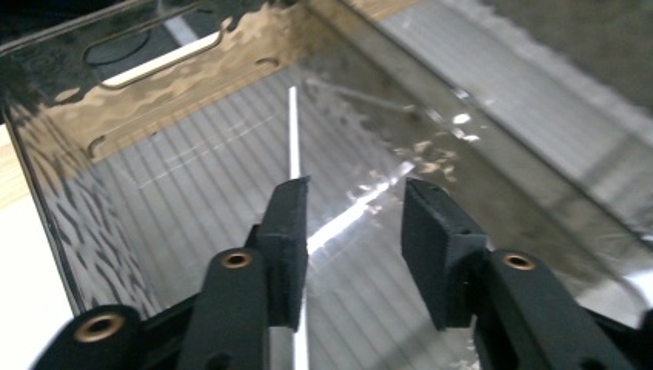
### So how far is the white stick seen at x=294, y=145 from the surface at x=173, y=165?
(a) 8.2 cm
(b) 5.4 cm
a

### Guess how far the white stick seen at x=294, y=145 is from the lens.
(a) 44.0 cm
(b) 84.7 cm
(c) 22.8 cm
c

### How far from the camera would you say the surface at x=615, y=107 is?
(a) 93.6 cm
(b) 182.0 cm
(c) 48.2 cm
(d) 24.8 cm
d

